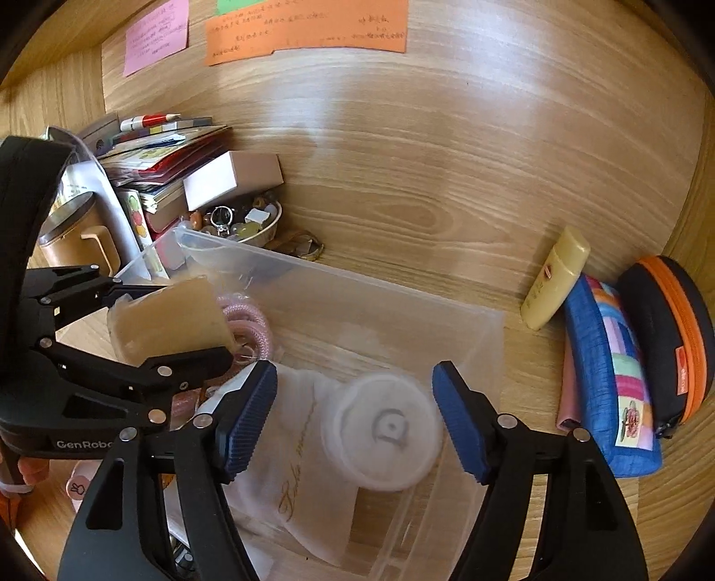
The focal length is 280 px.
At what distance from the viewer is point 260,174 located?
22.5 cm

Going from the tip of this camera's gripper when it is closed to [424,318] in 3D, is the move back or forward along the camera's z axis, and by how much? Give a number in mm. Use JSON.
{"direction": "forward", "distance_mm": 30}

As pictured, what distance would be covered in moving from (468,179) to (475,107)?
0.216 ft

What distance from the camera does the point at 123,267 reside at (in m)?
0.239

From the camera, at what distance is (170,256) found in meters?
0.241

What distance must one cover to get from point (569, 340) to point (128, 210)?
43.4 cm

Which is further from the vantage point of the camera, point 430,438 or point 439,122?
point 439,122

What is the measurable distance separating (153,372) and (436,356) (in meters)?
0.167

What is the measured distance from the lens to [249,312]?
0.194 metres

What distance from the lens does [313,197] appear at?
0.880 ft

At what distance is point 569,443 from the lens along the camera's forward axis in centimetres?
5.7

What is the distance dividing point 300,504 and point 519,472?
92 millimetres

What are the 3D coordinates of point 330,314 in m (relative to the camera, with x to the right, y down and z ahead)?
(-0.016, 0.012, 0.188)

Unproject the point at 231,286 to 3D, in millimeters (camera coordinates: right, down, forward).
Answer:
(-112, -10, 239)

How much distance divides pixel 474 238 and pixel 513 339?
4.06 inches

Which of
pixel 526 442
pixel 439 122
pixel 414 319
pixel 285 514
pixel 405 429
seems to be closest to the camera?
pixel 526 442

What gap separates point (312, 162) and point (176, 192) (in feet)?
0.450

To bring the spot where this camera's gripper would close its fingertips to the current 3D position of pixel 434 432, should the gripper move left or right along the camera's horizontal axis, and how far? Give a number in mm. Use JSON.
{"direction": "right", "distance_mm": 43}

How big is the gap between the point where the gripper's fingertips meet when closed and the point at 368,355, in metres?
0.076

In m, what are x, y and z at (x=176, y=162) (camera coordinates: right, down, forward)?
(-0.161, -0.123, 0.192)

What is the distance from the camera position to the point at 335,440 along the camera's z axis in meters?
0.118

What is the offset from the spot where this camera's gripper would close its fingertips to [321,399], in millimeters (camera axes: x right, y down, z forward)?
(-17, 17, 7)

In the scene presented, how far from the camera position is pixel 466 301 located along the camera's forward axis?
25.7 centimetres

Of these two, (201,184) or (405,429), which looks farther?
(201,184)

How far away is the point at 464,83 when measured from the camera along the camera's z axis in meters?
0.155

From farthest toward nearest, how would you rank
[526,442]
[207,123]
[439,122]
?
[207,123], [439,122], [526,442]
